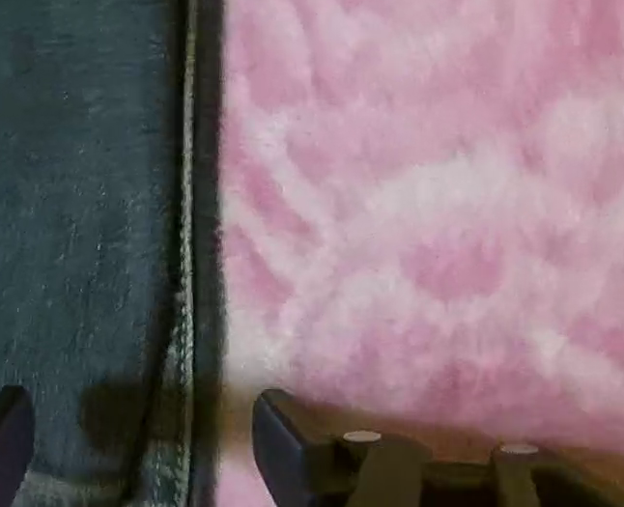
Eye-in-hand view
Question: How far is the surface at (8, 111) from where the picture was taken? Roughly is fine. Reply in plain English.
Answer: It's roughly 19 centimeters from the lens.

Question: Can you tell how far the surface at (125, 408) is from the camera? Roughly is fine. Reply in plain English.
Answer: Its depth is about 18 centimeters.

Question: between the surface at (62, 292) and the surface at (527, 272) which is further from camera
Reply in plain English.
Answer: I'd go with the surface at (62, 292).

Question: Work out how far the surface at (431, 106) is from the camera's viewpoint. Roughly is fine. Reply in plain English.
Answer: 14 centimeters or so.

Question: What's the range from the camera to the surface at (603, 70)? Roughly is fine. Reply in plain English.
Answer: 12 centimeters or so.

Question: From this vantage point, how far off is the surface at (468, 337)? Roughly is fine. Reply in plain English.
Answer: 15 centimeters.

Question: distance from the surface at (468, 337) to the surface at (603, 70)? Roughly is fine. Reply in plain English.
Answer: My estimate is 6 centimeters.

